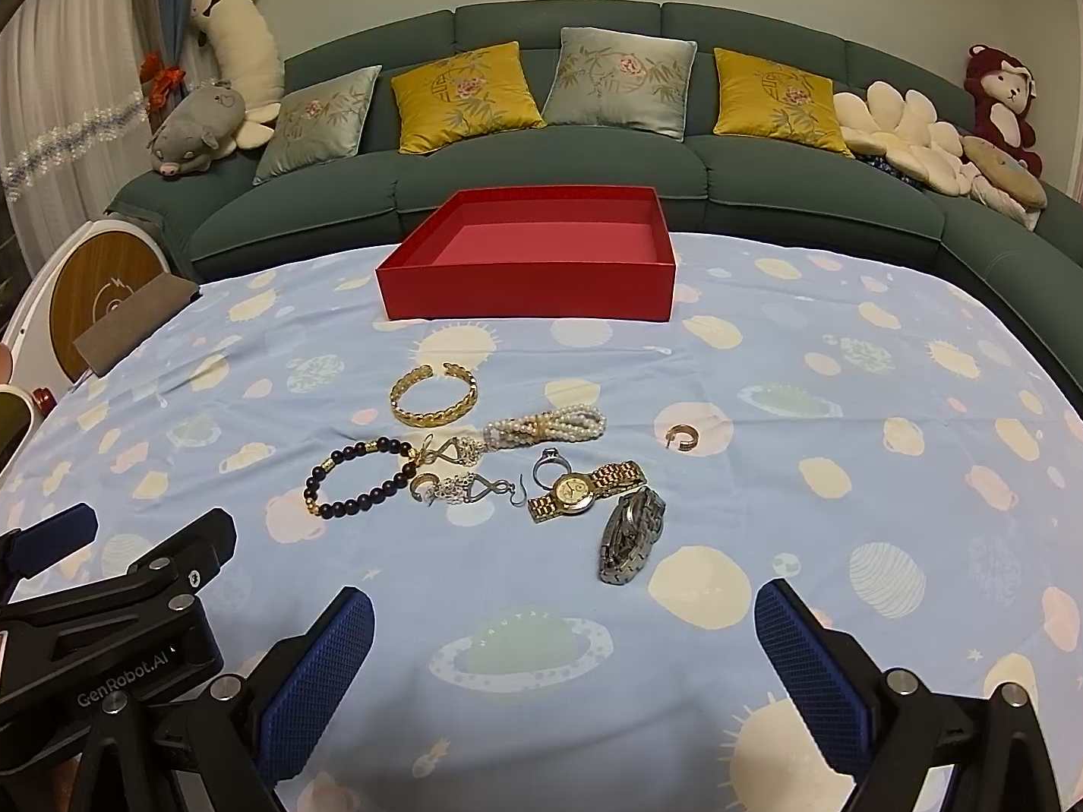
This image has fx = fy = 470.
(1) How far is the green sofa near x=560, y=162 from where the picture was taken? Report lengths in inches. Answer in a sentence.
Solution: The range from the camera to the green sofa near x=560, y=162 is 35.2 inches.
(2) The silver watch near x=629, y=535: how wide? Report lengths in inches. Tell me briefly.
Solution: The silver watch near x=629, y=535 has a width of 1.0 inches.
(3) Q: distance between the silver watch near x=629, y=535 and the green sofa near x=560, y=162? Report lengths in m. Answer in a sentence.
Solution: Taking depth into account, the silver watch near x=629, y=535 and the green sofa near x=560, y=162 are 0.960 meters apart.
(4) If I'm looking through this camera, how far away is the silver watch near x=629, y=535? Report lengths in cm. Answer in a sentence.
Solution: The z-distance from the camera to the silver watch near x=629, y=535 is 20.9 centimeters.
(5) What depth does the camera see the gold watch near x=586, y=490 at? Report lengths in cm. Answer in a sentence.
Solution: Seen from the camera, the gold watch near x=586, y=490 lies at a depth of 23.5 centimeters.
